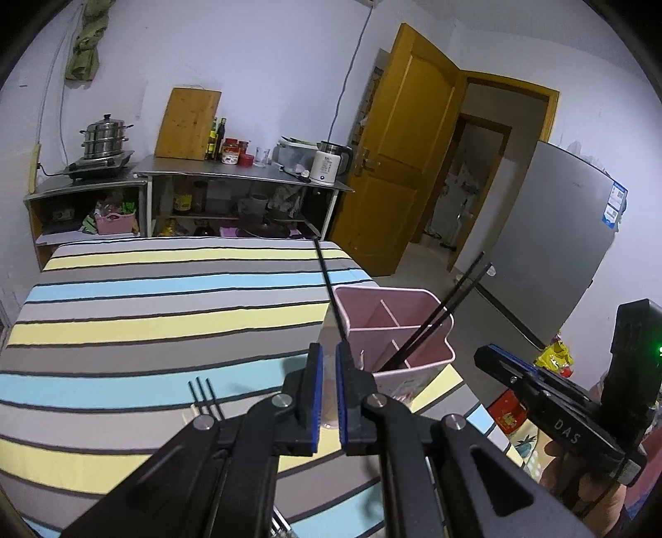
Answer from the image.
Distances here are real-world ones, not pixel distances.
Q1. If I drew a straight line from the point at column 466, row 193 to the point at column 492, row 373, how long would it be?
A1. The distance is about 4.15 meters.

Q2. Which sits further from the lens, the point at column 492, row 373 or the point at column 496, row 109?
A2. That would be the point at column 496, row 109.

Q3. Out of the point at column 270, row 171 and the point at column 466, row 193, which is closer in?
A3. I'd say the point at column 270, row 171.

